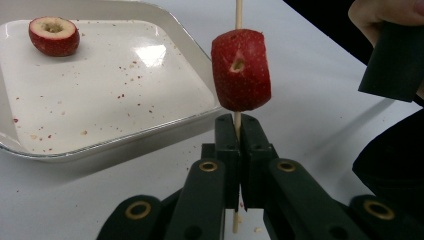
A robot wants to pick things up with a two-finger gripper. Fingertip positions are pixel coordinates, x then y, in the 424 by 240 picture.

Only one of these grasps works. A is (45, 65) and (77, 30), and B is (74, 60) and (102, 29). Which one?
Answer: A

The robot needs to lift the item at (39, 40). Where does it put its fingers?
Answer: [[11, 44], [95, 44]]

